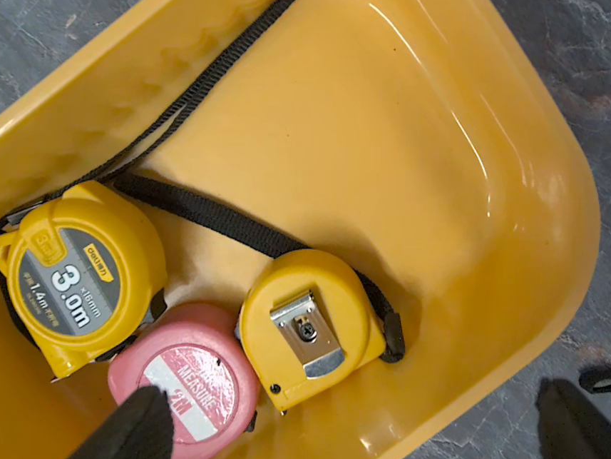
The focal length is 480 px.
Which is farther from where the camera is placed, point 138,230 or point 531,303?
point 138,230

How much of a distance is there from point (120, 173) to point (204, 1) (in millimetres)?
91

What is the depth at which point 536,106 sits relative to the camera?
15.0 cm

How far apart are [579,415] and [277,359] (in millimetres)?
148

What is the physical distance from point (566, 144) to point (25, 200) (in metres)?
0.216

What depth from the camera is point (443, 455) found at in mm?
252

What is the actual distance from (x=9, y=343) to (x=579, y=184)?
246mm

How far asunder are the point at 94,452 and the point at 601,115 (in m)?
0.229

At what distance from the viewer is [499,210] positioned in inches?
8.40

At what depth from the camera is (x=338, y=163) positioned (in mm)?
222

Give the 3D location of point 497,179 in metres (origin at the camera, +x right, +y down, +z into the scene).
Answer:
(0.088, -0.022, 0.211)

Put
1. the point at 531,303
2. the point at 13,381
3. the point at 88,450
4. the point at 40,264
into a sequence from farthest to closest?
the point at 13,381 → the point at 40,264 → the point at 531,303 → the point at 88,450

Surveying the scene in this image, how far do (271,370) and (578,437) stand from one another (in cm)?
15.2

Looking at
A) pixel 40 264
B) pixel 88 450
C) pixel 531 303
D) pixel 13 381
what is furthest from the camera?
pixel 13 381

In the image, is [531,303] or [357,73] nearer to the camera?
[531,303]

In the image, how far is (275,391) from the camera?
22.4 cm

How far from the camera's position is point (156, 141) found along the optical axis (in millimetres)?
221

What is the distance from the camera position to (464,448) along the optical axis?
251 millimetres

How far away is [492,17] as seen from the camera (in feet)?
0.470

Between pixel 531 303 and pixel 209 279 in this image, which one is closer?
pixel 531 303

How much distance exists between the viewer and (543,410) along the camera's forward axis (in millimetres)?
98

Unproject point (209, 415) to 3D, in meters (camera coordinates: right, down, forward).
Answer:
(-0.040, 0.073, 0.228)

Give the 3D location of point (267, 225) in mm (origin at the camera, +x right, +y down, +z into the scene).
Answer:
(-17, -4, 230)
